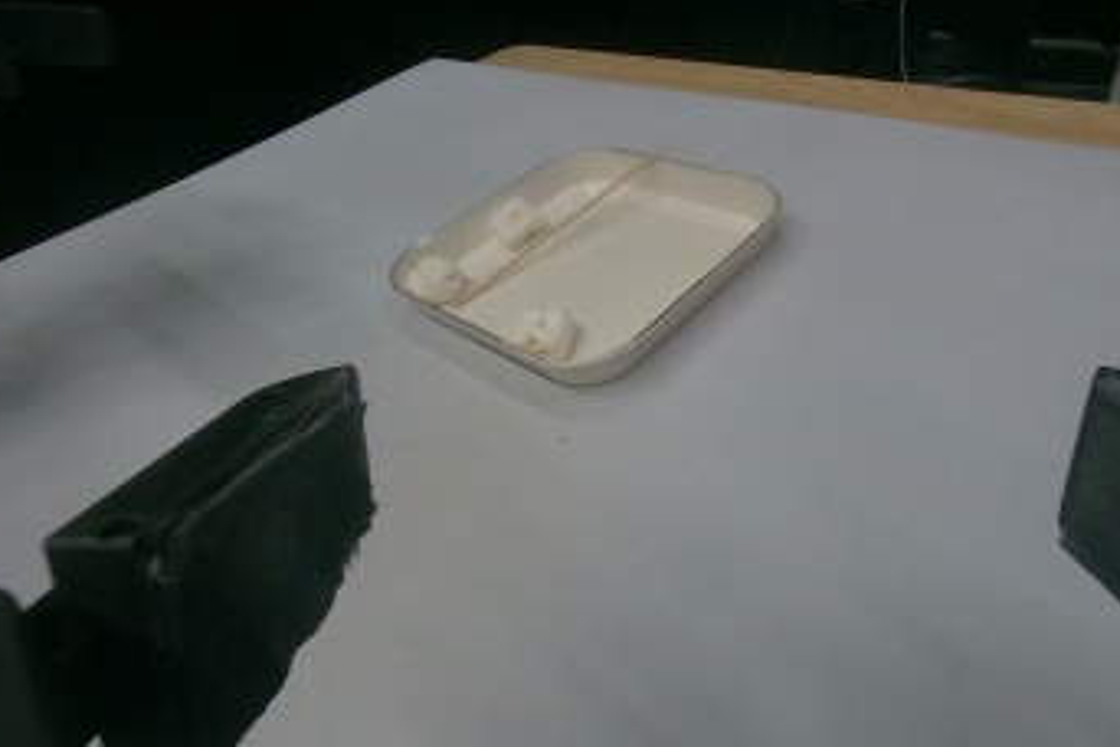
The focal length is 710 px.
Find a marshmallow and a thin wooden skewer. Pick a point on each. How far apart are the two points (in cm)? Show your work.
Marshmallow: pixel (548, 329), depth ~ 29.1 cm
Thin wooden skewer: pixel (505, 273), depth ~ 35.4 cm
Gap across the image ~ 4.2 cm
Depth gap = 35.4 - 29.1 = 6.3 cm
Straight-line distance = sqrt(gap across the image**2 + depth gap**2) = sqrt(4.2**2 + 6.3**2) = 7.6 cm
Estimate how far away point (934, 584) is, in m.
0.198
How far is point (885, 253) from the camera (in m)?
0.314
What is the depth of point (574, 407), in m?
0.277
